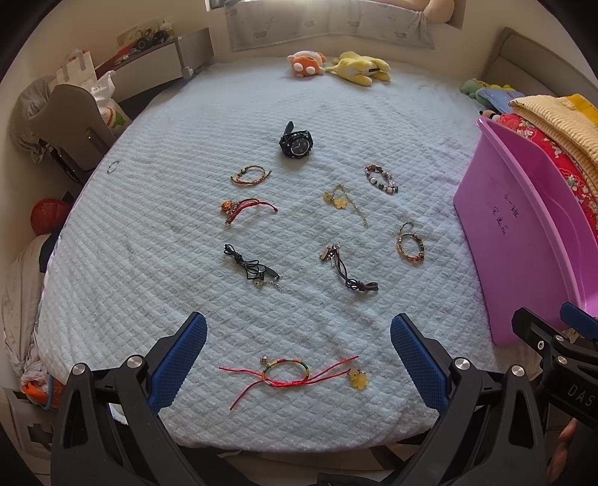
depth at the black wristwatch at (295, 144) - 42.4 centimeters
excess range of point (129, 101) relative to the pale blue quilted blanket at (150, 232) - 32.5 centimeters
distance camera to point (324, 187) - 39.3 centimeters
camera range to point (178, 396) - 22.8 centimeters
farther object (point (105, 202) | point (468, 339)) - point (105, 202)
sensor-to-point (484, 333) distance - 25.3 centimeters
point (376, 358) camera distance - 25.7 centimeters
